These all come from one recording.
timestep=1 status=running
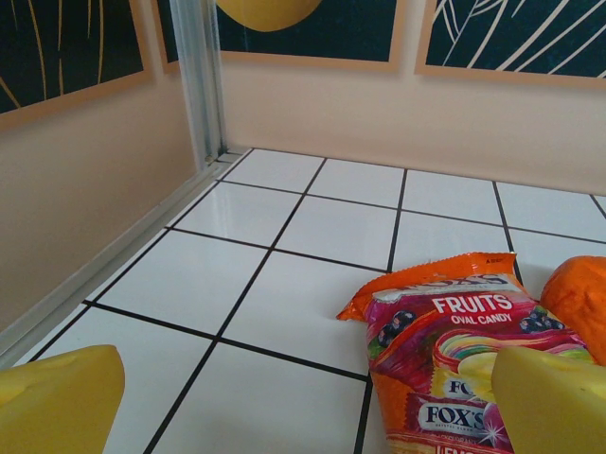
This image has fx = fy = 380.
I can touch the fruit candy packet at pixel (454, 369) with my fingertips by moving 3 inches to the right, 2 inches down and 2 inches forward.
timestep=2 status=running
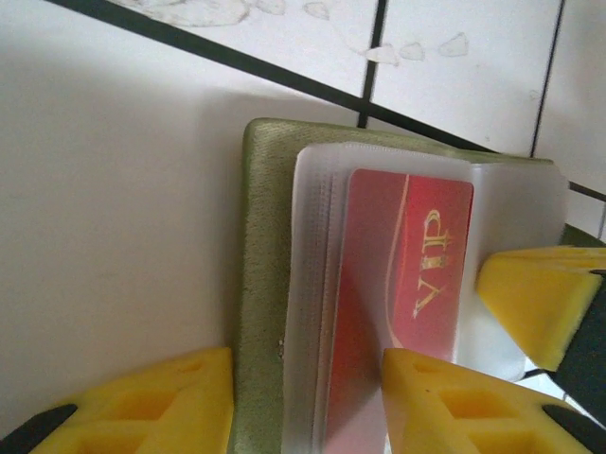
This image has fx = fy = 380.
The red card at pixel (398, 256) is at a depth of 4 inches.
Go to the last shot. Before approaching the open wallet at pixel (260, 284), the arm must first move 0 inches to the left and 1 inch up.
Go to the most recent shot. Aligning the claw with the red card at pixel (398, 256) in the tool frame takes 1 inch to the right and 1 inch up.
